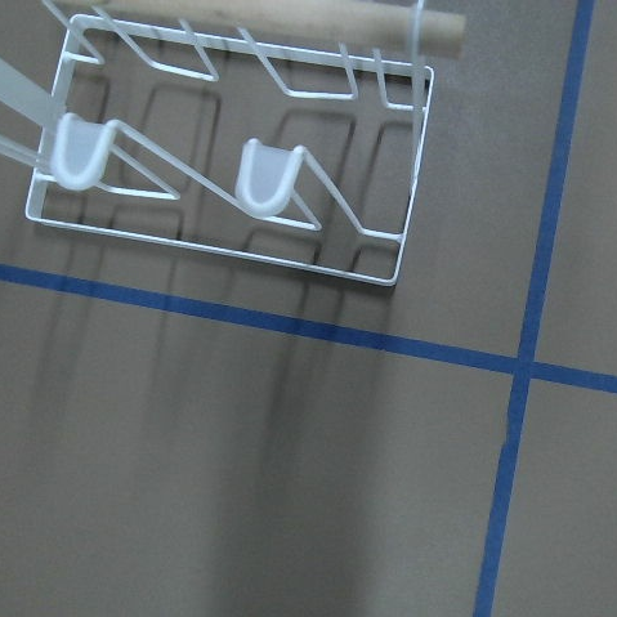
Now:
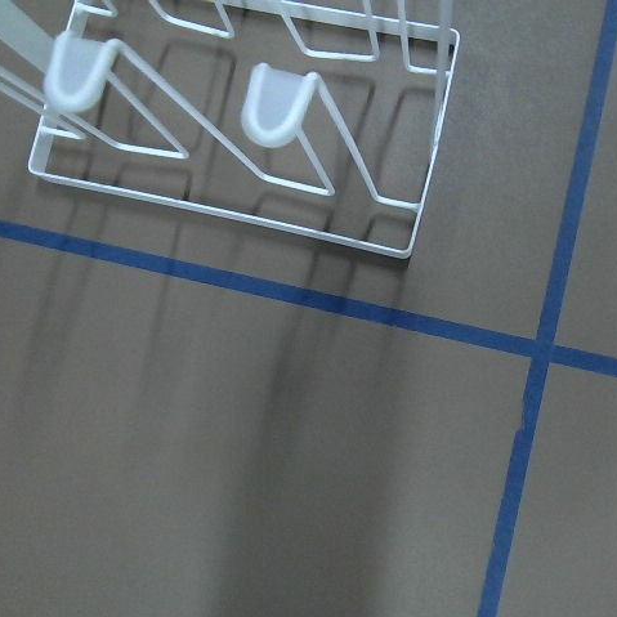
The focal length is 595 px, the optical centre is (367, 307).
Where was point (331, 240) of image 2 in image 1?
[320, 272]
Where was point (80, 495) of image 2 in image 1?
[92, 524]
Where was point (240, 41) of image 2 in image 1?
[223, 83]
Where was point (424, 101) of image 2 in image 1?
[402, 134]
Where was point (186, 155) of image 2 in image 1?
[176, 196]
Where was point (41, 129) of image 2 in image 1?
[35, 177]
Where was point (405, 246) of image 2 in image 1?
[390, 275]
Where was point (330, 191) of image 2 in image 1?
[316, 226]
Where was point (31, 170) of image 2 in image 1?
[28, 216]
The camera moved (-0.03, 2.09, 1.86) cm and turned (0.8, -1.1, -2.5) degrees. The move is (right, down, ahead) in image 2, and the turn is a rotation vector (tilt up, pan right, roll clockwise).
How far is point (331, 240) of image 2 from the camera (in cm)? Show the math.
In image 1: (320, 272)
Lens distortion: small
Corrected for the turn = (320, 272) rotated by (-0.8, 1.1, 2.5) degrees = (333, 279)
Disparity in y = 279 - 240 = 39 px
Pixels from centre = 279 - 307 = -28 px
Depth = (focal length * move down - pixels from centre * move ahead) / disparity = (595 * 2.09 - (-28) * 1.86) / 39 = (1243.55 - (-52.08)) / 39 = 1295.63 / 39 = 33.2 cm
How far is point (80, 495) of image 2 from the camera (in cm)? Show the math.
In image 1: (92, 524)
Lens distortion: small
Corrected for the turn = (92, 524) rotated by (-0.8, 1.1, 2.5) degrees = (95, 520)
Disparity in y = 520 - 495 = 25 px
Pixels from centre = 520 - 307 = 213 px
Depth = (focal length * move down - pixels from centre * move ahead) / disparity = (595 * 2.09 - 213 * 1.86) / 25 = (1243.55 - 396.18) / 25 = 847.37 / 25 = 33.9 cm
